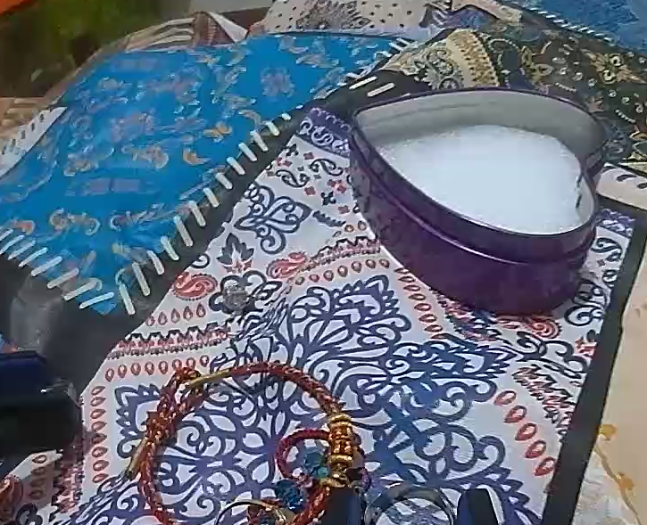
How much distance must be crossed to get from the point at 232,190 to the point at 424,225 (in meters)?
0.108

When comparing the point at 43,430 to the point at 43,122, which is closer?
the point at 43,430

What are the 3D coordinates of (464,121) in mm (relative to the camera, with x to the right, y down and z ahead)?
(57, -61, 222)

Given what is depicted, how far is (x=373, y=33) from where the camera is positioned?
0.360 metres

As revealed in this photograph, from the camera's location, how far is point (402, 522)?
0.118m

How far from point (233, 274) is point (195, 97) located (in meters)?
0.166

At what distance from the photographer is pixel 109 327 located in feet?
0.662

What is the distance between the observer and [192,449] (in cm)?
14.6

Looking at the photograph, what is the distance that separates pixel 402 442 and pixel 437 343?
0.040 meters

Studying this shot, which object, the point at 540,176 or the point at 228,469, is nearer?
the point at 228,469

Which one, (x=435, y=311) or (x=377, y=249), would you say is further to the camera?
(x=377, y=249)

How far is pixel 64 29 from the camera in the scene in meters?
1.383

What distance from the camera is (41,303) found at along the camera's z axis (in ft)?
0.679

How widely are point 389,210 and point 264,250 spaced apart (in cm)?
6.4

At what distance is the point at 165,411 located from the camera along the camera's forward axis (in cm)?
15.5

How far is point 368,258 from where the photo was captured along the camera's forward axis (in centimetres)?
19.8

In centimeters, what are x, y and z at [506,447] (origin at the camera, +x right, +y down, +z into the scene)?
(4.3, 4.3, 11.9)
